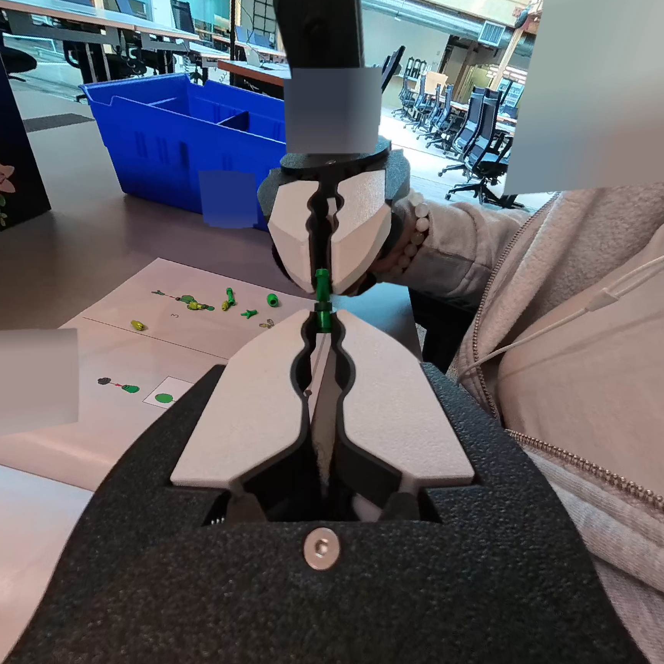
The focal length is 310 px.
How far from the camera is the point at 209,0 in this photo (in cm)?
468.9

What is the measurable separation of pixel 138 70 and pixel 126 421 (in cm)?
380.0

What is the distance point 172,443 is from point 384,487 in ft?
0.161

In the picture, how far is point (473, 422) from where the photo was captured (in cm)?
7.7

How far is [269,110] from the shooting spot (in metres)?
0.454

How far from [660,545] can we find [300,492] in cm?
13.1

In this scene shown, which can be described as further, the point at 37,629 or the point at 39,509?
the point at 39,509

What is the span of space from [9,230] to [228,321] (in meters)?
0.218

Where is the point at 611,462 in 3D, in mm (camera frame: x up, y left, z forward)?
(-53, -113, 129)

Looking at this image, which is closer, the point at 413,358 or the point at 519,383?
the point at 413,358

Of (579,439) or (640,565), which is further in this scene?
(579,439)

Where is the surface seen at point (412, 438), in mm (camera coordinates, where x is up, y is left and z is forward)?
(-25, -18, 72)

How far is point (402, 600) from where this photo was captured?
0.144 ft

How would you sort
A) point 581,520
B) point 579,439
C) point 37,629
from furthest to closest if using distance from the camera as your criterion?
point 579,439 > point 581,520 > point 37,629

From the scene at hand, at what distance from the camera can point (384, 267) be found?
0.832 feet

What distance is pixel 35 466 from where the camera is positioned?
136 mm

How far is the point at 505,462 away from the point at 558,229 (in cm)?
18.6

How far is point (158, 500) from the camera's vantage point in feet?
0.194

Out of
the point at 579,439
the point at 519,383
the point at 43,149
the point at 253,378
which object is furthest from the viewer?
the point at 43,149

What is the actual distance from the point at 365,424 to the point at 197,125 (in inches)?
13.50

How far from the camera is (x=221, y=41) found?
14.583ft

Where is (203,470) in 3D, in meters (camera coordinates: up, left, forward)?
(-0.030, 0.027, 0.065)

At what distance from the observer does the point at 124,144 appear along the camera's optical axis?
32.2 centimetres
